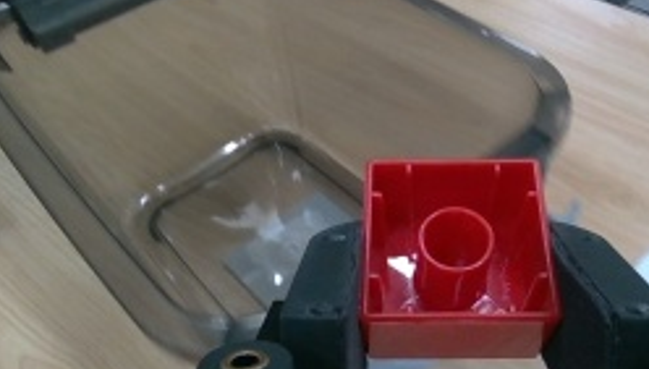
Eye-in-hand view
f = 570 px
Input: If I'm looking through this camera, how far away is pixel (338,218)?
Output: 0.337 meters
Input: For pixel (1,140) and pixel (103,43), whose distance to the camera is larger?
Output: Pixel (103,43)
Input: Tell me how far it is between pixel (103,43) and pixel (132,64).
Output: 0.019 meters
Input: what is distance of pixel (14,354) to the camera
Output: 0.309 meters
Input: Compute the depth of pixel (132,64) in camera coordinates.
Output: 0.335 meters
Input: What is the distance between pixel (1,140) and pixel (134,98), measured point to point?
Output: 0.132 meters
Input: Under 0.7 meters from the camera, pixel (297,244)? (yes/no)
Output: Yes
